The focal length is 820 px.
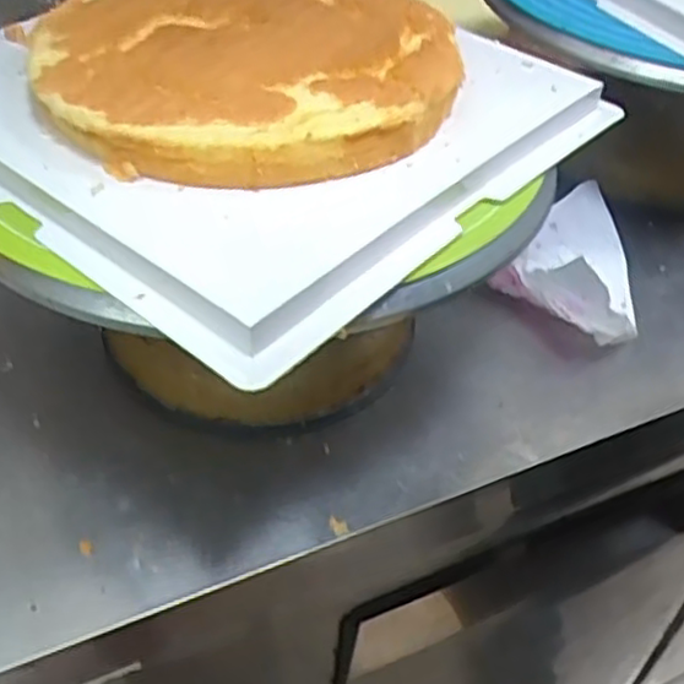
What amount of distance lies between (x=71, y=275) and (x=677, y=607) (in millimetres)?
693

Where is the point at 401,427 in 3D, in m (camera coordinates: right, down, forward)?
(0.033, 0.047, 0.452)

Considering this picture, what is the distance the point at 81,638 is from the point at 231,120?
9.10 inches

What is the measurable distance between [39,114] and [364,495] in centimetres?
23.3

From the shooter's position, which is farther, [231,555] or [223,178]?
[231,555]

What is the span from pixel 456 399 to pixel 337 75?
0.194 metres

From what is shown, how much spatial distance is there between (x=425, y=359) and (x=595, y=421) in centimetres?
10.1

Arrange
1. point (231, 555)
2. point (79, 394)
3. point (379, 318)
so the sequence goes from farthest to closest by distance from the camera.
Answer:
point (79, 394), point (231, 555), point (379, 318)

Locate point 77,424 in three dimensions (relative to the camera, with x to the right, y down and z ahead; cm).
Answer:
(-14.2, 4.4, 44.2)

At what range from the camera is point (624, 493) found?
572mm

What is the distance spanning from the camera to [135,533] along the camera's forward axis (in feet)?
1.297

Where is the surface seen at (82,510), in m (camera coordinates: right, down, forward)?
(-0.128, 0.083, 0.405)

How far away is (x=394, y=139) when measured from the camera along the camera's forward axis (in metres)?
0.341

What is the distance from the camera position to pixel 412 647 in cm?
57.4

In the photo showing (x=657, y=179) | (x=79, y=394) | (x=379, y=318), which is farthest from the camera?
(x=657, y=179)

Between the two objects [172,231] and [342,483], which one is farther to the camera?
[342,483]

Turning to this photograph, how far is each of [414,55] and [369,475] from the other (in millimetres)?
207

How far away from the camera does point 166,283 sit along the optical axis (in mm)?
304

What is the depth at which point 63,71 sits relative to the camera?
0.346 m

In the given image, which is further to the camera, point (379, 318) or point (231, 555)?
point (231, 555)

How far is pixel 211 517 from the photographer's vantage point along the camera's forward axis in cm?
40.2

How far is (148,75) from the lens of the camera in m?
0.353

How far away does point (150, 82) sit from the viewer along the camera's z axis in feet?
1.149
